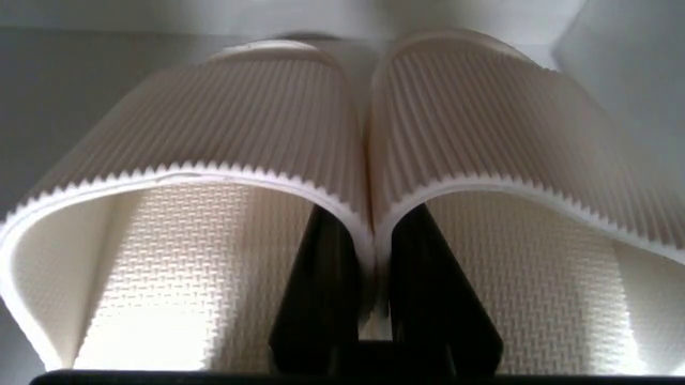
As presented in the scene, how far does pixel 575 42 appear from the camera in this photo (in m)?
0.21

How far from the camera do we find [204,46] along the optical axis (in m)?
0.24

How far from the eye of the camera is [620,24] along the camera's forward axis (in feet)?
0.57

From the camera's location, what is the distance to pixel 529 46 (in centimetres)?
23.5

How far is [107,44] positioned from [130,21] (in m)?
0.02

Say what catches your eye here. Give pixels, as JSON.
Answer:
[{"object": "white slippers", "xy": [268, 127]}]

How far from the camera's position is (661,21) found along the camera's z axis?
15.1cm

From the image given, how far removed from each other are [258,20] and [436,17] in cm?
11.5

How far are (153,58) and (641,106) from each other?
273mm

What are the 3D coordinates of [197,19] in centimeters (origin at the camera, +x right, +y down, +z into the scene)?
(-9.4, -11.2, 23.4)

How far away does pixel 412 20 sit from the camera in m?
0.23

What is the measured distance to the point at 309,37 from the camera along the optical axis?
24.1cm

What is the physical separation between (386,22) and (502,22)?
74 mm

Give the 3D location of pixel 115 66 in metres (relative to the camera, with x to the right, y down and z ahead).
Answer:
(-0.141, -0.077, 0.222)

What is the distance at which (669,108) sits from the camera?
0.14m
